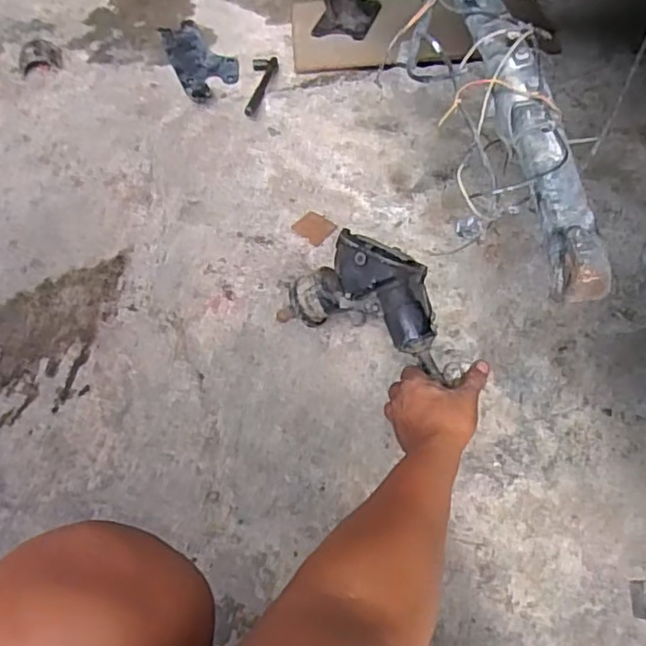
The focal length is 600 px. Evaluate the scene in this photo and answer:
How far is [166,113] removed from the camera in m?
1.096

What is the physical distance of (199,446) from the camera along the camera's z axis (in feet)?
2.415

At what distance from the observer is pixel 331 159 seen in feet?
3.180

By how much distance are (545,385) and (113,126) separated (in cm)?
85.0

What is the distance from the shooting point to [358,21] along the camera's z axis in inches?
47.21

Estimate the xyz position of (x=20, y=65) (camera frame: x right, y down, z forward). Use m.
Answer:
(-0.600, -0.511, 1.187)

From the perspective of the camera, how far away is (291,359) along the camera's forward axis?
761 millimetres

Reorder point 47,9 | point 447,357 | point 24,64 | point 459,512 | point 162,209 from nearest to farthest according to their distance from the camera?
1. point 459,512
2. point 447,357
3. point 162,209
4. point 24,64
5. point 47,9

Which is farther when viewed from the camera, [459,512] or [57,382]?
[57,382]

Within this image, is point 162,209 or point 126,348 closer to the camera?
point 126,348

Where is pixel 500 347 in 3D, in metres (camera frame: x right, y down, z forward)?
(0.231, 0.032, 0.778)

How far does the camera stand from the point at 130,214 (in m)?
0.958

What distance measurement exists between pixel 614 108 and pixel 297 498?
0.857m

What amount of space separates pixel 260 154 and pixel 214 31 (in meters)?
0.445

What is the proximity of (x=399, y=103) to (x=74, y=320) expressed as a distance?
64.7 cm

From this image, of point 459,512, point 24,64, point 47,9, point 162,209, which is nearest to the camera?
point 459,512

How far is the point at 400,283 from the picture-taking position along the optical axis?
2.196ft

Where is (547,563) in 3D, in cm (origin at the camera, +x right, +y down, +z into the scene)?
(23.9, 25.5, 63.6)

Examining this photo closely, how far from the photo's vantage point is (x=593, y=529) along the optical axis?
65.6 cm

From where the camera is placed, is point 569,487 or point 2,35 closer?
point 569,487

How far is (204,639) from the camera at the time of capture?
0.885 feet

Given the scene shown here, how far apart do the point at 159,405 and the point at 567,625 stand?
20.64 inches

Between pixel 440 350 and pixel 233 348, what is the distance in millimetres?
268
